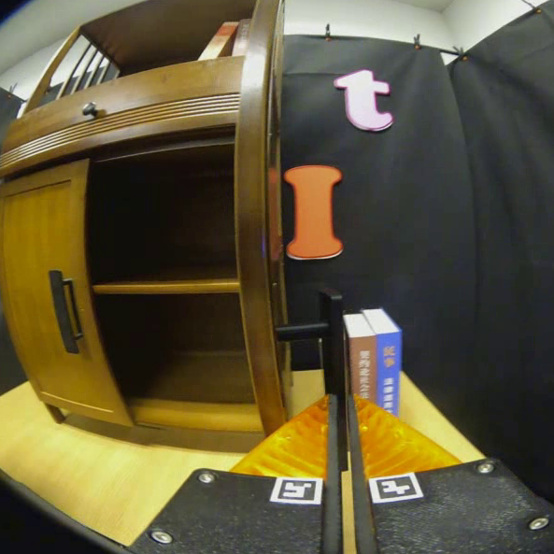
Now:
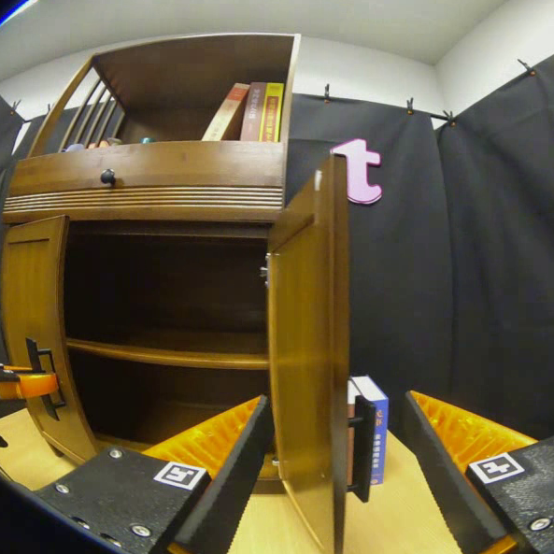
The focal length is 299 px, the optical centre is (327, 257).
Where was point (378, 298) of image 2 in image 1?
[396, 231]
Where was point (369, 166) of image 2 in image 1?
[377, 95]
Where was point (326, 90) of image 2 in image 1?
[327, 29]
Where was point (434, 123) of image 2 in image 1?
[445, 58]
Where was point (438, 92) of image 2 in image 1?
[448, 34]
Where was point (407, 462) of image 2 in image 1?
[428, 410]
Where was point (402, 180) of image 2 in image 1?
[414, 109]
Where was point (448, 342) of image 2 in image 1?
[473, 280]
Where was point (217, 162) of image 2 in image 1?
[197, 77]
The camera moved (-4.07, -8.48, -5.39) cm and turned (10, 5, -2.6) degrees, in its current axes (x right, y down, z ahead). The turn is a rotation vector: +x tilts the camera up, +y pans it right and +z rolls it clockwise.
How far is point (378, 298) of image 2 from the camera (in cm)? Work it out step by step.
Same point in image 1: (396, 231)
Lens distortion: too large to triangulate
Depth by eye: about 104.9 cm
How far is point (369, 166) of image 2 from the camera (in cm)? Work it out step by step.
Same point in image 1: (377, 95)
Lens distortion: too large to triangulate
Depth by eye: about 116.8 cm
